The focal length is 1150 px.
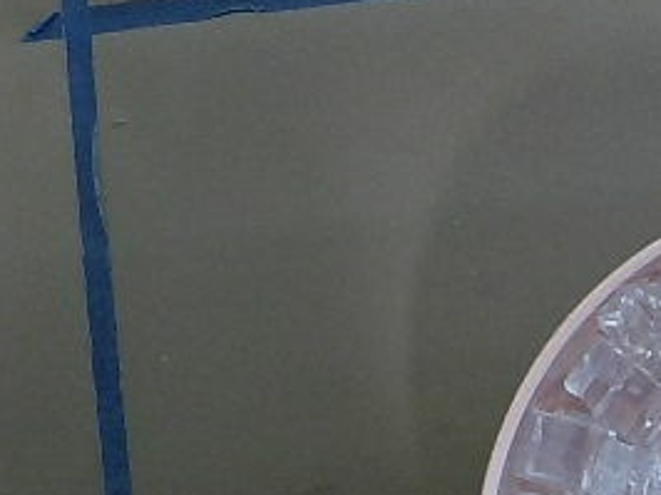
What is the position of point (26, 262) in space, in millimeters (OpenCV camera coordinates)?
(-107, 5, 413)

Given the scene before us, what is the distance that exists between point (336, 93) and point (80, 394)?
138mm

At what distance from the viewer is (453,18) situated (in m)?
0.395

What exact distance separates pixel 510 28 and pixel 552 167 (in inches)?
1.99

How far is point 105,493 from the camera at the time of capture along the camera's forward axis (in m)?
0.416

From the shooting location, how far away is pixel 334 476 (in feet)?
1.341

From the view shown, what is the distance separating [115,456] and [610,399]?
0.568 feet

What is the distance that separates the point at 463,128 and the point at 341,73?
1.84 inches

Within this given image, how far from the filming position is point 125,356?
0.413m

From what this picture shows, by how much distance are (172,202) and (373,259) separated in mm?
74

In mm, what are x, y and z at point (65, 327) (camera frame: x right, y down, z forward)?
(-93, 27, 414)

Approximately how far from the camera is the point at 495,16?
0.393 m

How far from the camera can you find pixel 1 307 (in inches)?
16.35

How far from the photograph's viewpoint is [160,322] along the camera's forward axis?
16.17 inches

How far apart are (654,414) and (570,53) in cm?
12.5

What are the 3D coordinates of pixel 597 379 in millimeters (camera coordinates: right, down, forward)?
(81, 40, 354)

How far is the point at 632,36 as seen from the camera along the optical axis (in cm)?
39.0

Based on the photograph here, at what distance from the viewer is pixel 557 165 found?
0.395 meters
